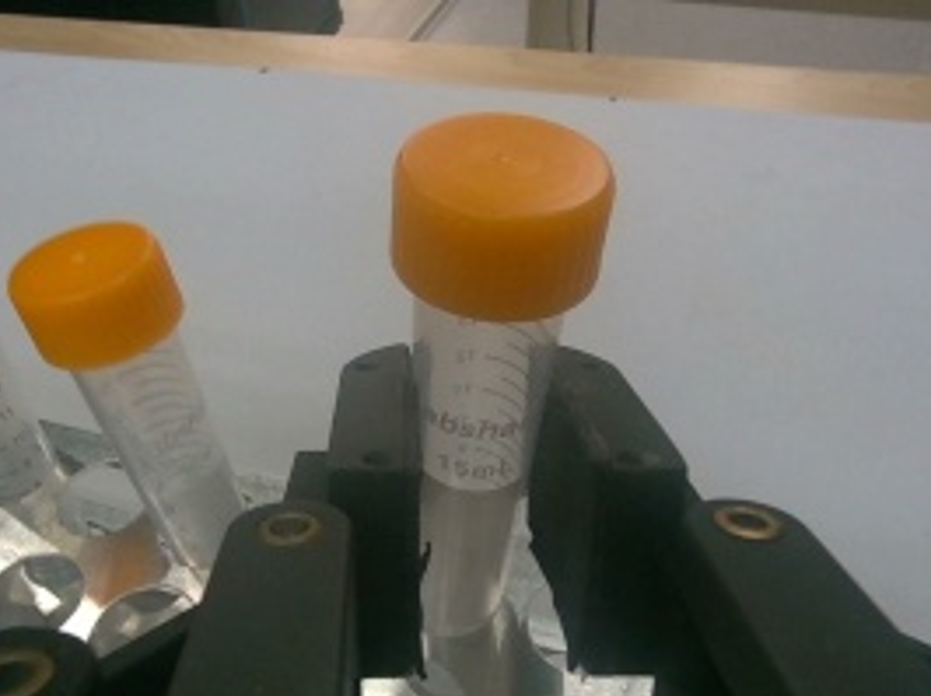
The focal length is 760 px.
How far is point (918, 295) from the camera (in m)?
0.284
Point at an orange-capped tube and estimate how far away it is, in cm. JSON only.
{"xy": [505, 183], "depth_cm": 6.2}
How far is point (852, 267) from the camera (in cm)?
29.8
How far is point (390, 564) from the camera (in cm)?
7.8
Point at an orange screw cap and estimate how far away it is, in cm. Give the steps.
Pixel: (92, 288)
Opposite edges: (28, 330), (165, 261)
Apparent size = sqrt((165 - 28)^2 + (330 - 261)^2) = 153 px
Physical size: about 2.0 cm
Distance from the camera = focal length * physical size / apparent size = 760 * 2.0 / 153 = 9.9 cm
